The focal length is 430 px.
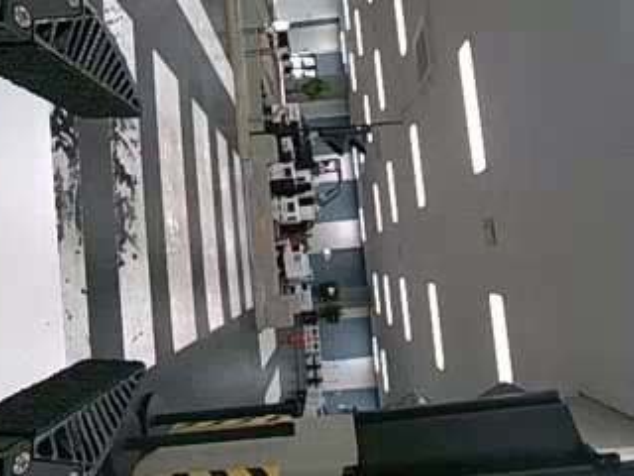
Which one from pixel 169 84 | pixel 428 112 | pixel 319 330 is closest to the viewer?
pixel 169 84

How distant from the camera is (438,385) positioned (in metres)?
6.615

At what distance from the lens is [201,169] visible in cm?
420.4

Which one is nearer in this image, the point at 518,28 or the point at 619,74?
the point at 619,74

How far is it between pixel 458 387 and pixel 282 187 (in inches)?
218.62

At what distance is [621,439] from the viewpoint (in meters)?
2.136

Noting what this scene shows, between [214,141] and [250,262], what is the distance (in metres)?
2.192

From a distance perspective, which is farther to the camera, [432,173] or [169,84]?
[432,173]

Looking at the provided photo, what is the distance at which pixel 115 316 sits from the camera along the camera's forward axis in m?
2.219

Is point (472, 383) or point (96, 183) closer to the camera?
point (96, 183)

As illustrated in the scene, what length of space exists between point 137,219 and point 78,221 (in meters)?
0.656

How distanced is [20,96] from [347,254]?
13454 mm

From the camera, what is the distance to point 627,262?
2.307 metres

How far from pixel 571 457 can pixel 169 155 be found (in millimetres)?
3053

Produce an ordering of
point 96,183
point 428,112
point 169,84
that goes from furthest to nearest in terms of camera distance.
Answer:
point 428,112
point 169,84
point 96,183

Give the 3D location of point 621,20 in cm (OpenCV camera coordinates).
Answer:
(151.1, -108.1, 217.4)

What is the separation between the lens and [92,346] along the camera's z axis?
1976mm

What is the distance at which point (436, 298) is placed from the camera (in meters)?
6.281

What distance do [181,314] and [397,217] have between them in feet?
19.762

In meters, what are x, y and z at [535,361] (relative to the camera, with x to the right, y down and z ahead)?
(1.719, 0.977, 3.432)

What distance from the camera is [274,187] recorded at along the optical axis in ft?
30.979

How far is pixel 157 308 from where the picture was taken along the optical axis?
2.793 meters

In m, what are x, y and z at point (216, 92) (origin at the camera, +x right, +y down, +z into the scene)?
(-1.243, -1.804, 5.271)
